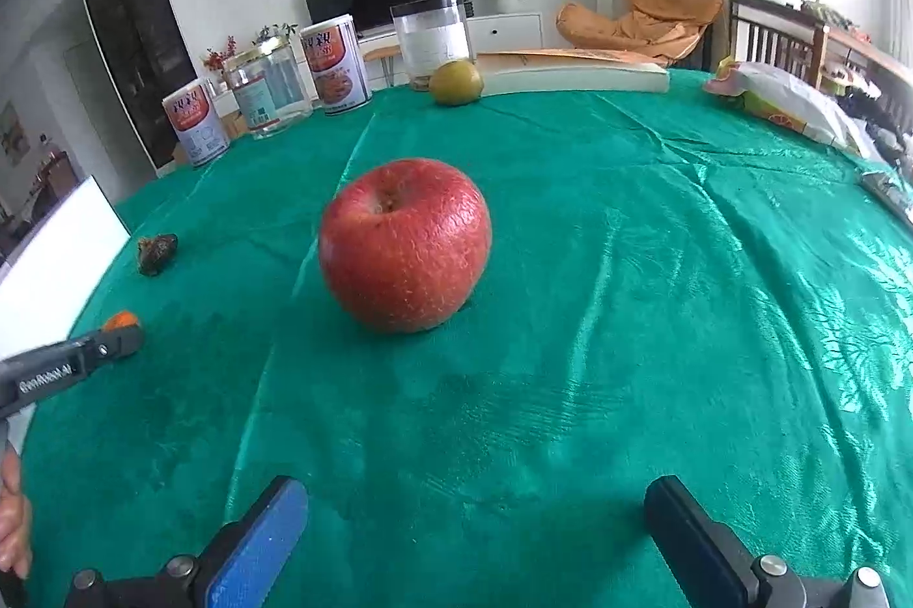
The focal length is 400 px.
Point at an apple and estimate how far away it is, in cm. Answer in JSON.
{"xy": [407, 234], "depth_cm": 12.3}
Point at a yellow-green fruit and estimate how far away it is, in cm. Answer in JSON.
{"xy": [454, 84], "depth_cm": 30.6}
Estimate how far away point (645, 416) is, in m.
0.126
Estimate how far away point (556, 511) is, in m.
0.113
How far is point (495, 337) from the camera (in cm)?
15.4
